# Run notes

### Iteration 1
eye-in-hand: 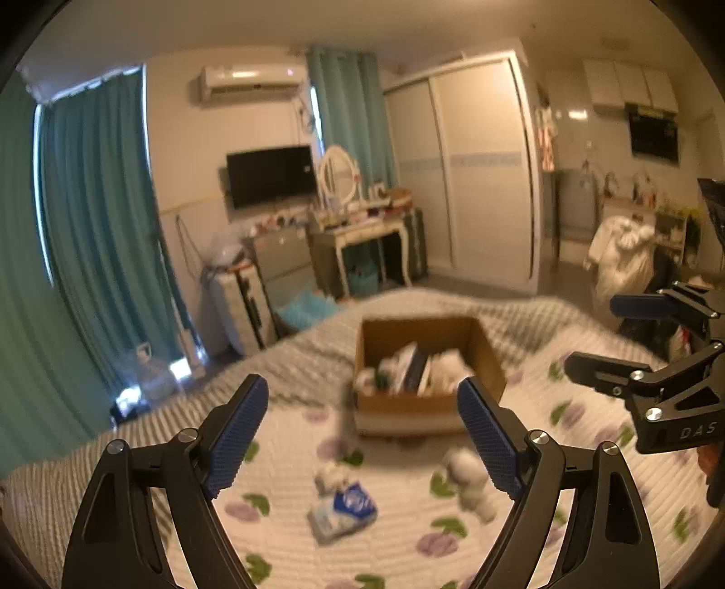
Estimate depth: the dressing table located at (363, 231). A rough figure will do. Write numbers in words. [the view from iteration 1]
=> two hundred eleven centimetres
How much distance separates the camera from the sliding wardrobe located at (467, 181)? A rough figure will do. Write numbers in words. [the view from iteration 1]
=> two hundred thirteen centimetres

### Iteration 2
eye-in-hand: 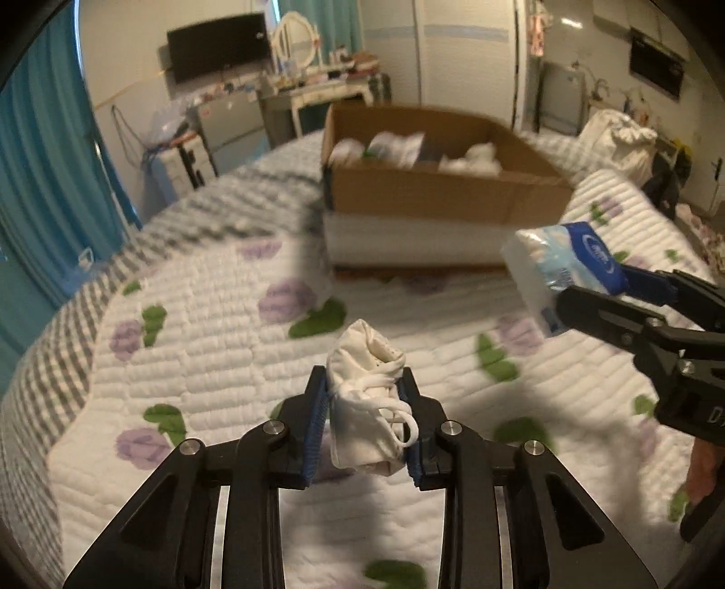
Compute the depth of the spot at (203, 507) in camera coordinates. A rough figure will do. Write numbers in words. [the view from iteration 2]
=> five centimetres
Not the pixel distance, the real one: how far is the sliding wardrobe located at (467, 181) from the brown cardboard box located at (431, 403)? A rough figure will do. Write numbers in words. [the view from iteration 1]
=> two hundred thirty-two centimetres
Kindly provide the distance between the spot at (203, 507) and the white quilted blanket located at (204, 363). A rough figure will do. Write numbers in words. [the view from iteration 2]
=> fifteen centimetres
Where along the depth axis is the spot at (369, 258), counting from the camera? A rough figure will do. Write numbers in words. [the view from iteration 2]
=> twenty-two centimetres
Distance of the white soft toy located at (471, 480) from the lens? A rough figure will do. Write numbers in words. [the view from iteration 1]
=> thirty centimetres
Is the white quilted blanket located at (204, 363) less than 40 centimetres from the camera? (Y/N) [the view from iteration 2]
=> Y
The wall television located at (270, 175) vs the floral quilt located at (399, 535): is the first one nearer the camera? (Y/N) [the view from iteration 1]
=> N
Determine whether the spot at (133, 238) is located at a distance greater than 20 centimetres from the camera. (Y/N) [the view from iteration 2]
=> Y
